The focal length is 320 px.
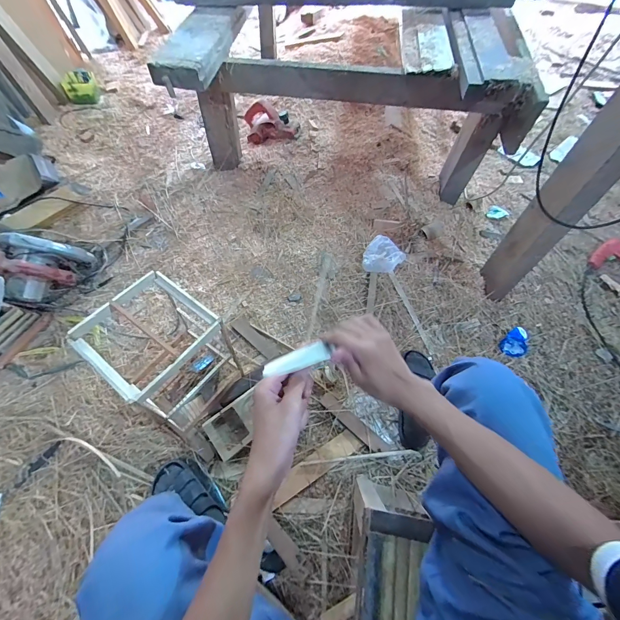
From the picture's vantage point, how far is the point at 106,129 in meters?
1.446

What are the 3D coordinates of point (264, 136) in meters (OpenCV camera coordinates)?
(-0.200, -0.761, 1.336)

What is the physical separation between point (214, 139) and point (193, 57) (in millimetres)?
403

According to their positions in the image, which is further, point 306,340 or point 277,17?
point 277,17

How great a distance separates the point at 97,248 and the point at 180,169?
0.506m

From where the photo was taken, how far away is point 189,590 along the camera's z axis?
0.334m

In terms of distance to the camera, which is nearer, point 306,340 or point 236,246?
point 306,340

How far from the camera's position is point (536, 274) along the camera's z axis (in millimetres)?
1152

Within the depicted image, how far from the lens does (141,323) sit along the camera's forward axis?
105.0cm

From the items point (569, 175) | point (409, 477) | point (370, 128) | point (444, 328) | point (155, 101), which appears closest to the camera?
point (569, 175)

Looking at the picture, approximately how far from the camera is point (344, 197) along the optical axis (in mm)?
1282

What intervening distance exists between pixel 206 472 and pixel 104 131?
155.7cm

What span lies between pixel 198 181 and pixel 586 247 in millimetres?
1569

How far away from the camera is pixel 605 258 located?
45.80 inches

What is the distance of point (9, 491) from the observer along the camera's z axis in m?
0.814

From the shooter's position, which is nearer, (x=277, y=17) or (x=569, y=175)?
(x=569, y=175)

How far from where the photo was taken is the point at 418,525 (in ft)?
1.705

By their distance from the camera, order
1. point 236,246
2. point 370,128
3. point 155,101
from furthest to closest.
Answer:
point 155,101, point 370,128, point 236,246

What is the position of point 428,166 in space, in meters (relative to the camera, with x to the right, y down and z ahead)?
(0.533, -0.652, 1.387)

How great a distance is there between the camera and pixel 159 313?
106.4cm

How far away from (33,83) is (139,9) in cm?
99.1

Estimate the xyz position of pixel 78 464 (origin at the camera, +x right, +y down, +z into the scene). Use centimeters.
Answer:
(-59.9, 39.4, 84.1)

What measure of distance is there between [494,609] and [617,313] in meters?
1.159
